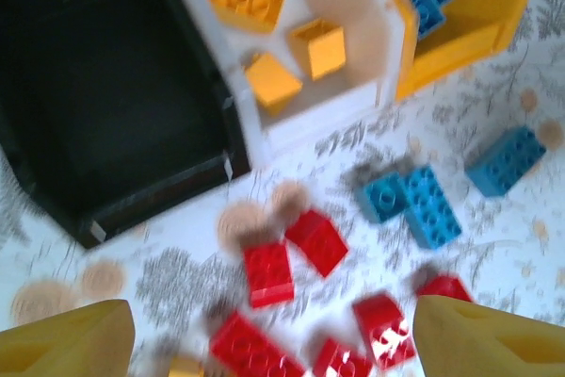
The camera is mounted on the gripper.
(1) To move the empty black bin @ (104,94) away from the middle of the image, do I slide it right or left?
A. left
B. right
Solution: A.
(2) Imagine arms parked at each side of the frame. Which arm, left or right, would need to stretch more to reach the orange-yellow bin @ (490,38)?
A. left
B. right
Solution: A.
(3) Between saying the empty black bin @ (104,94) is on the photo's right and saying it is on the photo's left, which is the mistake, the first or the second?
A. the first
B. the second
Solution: A.
